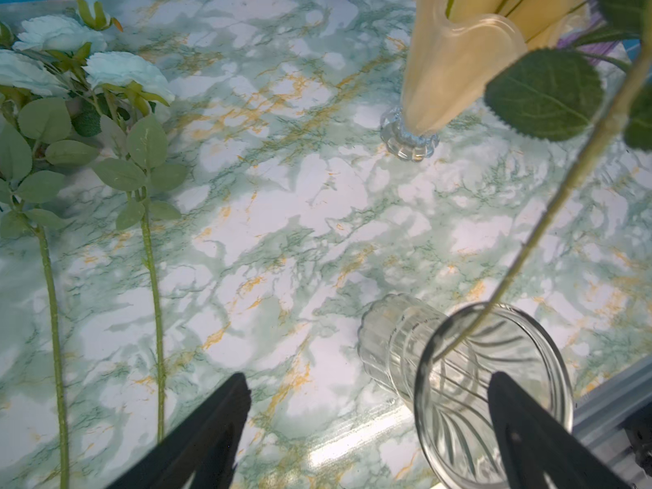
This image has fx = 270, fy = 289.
The green stem at (37, 231) is located 16.0 inches from the end effector's fingertips.
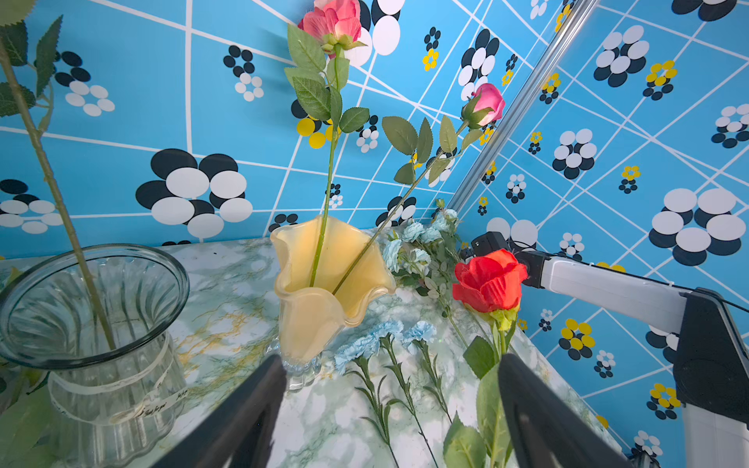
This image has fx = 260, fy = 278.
The red rose at (490, 278) is located 7.1 inches from the end effector's fingertips.
